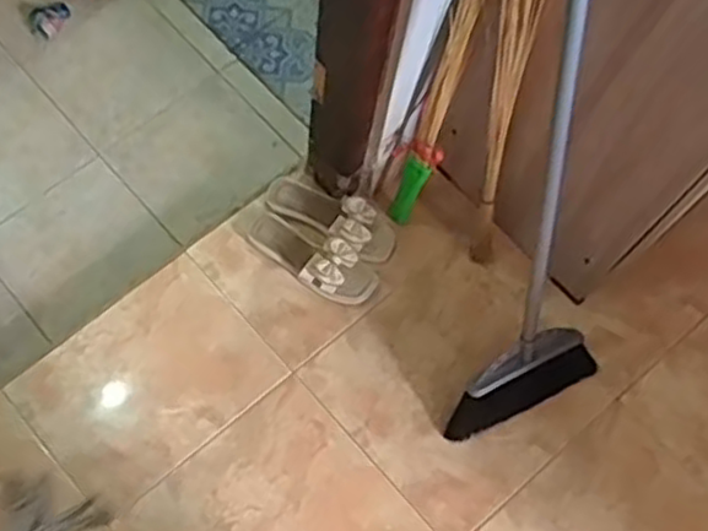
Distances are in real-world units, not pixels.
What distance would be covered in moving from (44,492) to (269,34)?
3.471 ft

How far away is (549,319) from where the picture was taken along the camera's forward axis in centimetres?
147.0

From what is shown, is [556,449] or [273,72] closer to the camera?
[556,449]

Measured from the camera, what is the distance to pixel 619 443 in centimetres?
141.3

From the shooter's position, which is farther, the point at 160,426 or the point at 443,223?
the point at 443,223

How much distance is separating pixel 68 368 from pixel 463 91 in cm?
81.6

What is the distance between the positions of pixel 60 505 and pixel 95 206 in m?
0.591

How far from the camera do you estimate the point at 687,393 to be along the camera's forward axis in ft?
4.805

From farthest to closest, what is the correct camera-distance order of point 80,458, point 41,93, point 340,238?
point 41,93 > point 340,238 > point 80,458

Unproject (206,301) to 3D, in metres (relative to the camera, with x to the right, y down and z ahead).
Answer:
(-0.265, 0.066, 1.448)

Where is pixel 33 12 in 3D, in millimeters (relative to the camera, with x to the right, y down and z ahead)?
(-679, -529, 1751)

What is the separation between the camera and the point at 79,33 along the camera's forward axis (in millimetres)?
1739

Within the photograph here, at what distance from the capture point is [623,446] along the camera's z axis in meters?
1.411

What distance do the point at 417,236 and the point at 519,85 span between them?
15.01 inches

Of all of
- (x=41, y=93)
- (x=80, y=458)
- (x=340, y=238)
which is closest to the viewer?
(x=80, y=458)

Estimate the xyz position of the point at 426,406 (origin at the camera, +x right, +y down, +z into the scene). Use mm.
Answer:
(124, 246, 1403)

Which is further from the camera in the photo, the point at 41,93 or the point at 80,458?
the point at 41,93

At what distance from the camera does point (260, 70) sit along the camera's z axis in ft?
5.828

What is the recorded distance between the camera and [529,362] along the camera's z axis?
1.349 metres

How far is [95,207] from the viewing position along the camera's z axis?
158.0cm

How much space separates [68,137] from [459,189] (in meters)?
0.782

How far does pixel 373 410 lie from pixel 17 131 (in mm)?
907

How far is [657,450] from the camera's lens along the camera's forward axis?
1.417m
